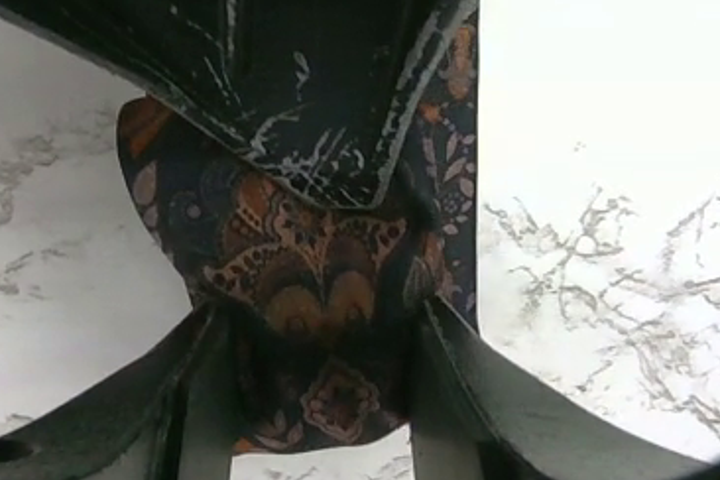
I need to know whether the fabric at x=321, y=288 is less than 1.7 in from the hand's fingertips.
yes

